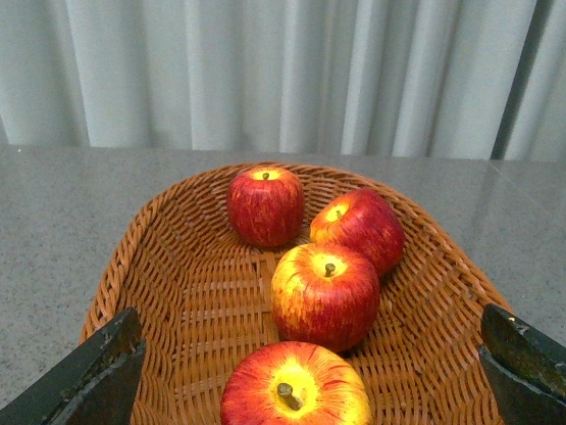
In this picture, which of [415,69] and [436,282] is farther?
[415,69]

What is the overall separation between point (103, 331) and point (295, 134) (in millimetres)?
594

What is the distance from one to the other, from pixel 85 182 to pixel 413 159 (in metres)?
0.49

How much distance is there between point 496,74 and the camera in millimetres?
610

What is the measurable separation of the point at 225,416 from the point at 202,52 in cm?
52.1

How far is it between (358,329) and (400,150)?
48.3 centimetres

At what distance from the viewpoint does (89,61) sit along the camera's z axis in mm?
584

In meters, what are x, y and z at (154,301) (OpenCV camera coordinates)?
(-0.090, 0.063, 0.280)

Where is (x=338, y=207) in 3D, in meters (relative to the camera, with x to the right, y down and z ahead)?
(0.042, -0.003, 0.318)

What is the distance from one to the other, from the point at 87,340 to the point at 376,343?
237mm

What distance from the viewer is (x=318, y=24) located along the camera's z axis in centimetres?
59.0

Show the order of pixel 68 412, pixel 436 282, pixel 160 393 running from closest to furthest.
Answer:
pixel 68 412 → pixel 160 393 → pixel 436 282

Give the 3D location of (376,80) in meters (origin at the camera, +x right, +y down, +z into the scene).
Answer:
(0.141, -0.199, 0.625)

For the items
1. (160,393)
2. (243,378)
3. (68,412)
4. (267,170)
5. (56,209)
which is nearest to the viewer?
(68,412)

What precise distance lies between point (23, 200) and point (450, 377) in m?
0.49

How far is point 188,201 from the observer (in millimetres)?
376

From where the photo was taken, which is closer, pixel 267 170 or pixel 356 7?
pixel 267 170

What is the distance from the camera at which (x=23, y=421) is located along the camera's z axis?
60mm

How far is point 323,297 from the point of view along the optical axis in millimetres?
236

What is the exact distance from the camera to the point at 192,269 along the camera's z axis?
34.8 centimetres

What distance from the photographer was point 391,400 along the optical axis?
24.2 centimetres

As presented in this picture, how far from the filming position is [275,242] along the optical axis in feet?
1.19

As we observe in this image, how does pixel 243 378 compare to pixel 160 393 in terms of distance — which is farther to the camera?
pixel 160 393
